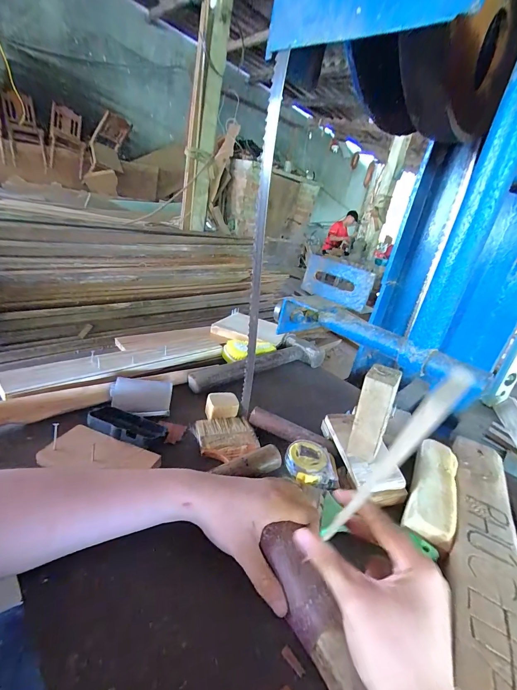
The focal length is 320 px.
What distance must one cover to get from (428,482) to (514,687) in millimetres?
199

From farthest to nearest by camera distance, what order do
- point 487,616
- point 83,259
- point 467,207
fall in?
point 83,259, point 487,616, point 467,207

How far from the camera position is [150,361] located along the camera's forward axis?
609 millimetres

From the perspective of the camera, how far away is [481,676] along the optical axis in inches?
10.06

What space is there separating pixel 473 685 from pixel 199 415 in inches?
16.63

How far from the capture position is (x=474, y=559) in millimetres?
348

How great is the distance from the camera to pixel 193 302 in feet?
5.936

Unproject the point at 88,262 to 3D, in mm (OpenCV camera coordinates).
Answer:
(-841, -409, 1573)

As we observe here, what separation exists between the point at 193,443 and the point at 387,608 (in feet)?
1.041

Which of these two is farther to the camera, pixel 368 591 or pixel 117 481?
pixel 117 481

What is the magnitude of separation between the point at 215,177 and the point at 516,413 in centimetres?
252.1

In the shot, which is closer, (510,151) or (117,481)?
(510,151)

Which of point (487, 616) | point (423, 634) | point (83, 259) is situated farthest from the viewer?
point (83, 259)

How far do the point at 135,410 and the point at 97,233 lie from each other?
4.722 ft

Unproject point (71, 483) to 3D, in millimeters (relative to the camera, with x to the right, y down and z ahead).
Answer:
(-184, 137, 314)

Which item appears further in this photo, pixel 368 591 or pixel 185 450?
pixel 185 450

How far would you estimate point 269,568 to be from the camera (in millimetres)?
300

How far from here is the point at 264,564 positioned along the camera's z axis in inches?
11.85

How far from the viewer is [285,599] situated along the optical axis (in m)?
0.290

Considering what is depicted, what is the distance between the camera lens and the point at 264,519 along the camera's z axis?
316 millimetres

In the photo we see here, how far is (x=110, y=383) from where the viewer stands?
20.60 inches

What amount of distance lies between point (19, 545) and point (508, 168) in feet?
1.674

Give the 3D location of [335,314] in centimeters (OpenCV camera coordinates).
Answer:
(9.3, -3.8, 38.6)
